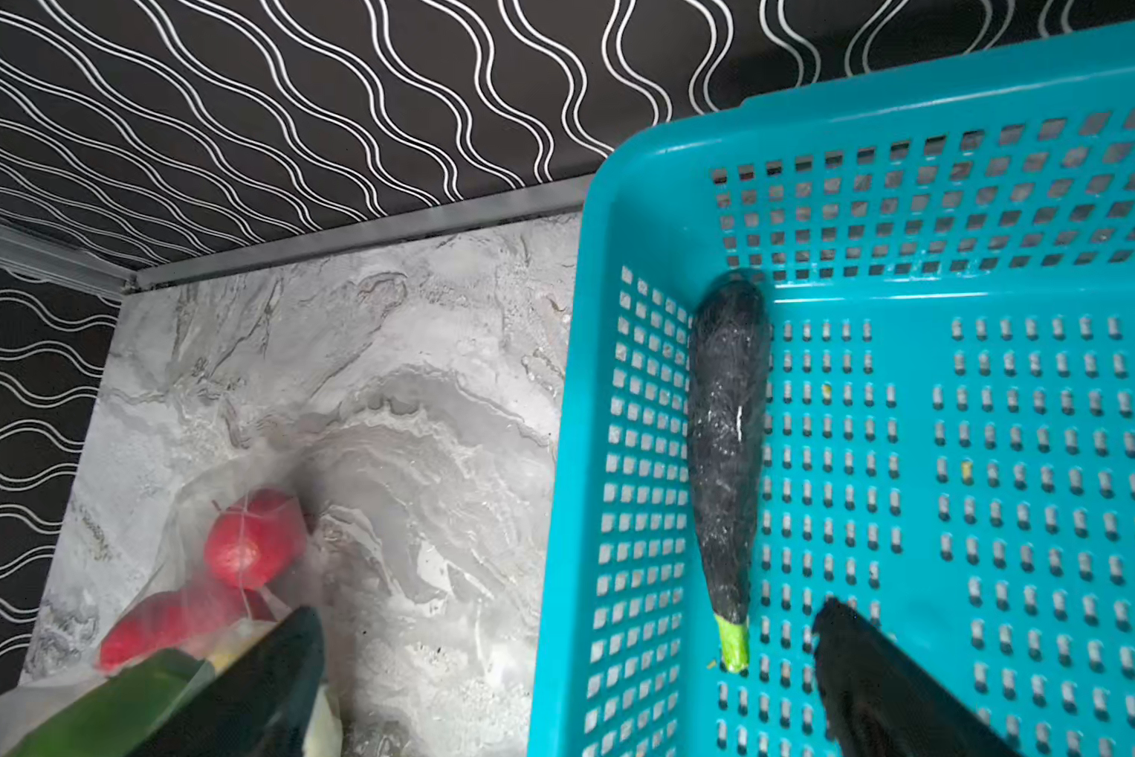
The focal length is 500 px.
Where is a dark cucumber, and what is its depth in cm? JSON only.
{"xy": [729, 442], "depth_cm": 23.2}
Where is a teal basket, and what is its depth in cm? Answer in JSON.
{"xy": [965, 64], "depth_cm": 16.2}
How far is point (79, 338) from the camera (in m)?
0.578
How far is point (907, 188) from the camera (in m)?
0.193
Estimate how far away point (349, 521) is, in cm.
35.5
